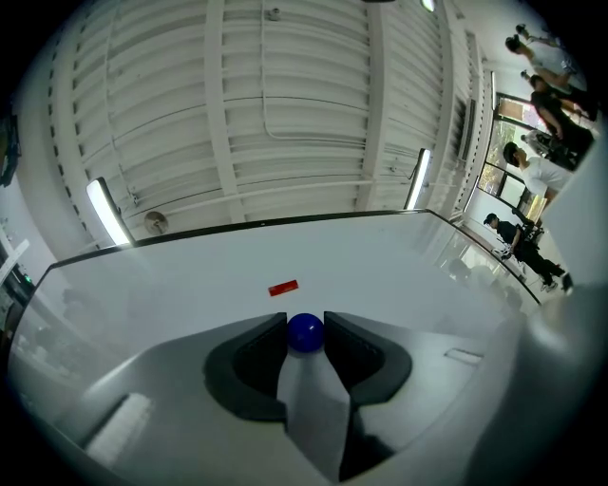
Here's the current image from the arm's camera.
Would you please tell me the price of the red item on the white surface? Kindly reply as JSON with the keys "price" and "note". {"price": null, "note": "I'm sorry, but the price can't be told from the photo."}
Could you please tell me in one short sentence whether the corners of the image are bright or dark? The corners of the image are dark.
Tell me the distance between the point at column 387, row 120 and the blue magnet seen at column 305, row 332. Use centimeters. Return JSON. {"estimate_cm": 188.5}
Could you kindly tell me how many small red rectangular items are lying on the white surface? Just one.
